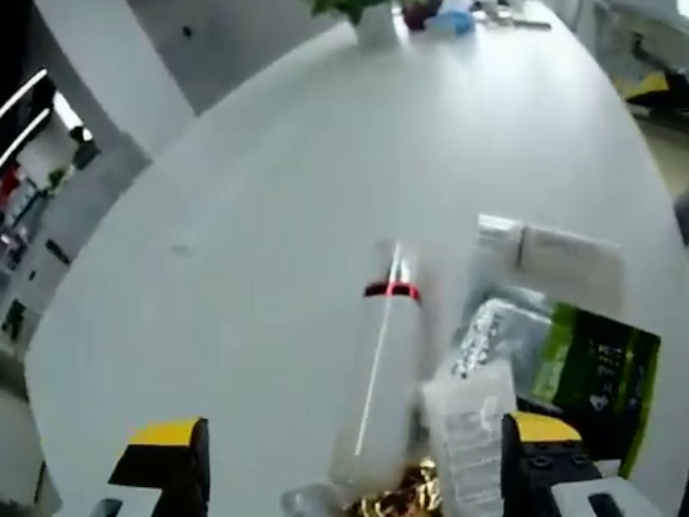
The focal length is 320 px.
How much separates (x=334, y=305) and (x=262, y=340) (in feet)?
0.233

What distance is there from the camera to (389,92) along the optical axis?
1.631 ft

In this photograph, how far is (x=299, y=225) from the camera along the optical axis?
339 millimetres

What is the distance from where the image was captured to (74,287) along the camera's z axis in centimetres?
52.7

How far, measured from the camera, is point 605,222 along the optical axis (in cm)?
21.0

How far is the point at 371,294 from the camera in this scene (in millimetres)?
209

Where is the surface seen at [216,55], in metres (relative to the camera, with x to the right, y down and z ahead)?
(-1.136, -1.851, 2.240)

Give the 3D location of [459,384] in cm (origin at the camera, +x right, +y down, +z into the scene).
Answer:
(7.1, 7.6, 17.3)

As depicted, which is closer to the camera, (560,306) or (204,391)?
(560,306)

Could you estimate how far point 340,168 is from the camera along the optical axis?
0.383 meters

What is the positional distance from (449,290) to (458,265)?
2.4 cm

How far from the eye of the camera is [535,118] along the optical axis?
332mm

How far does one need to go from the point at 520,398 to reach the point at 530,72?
0.556 m

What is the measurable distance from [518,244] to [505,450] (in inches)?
6.16

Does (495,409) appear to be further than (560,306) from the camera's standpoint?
No

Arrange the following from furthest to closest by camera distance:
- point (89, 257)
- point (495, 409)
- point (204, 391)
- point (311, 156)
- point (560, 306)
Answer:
point (89, 257), point (311, 156), point (204, 391), point (560, 306), point (495, 409)

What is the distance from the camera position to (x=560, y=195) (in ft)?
0.808
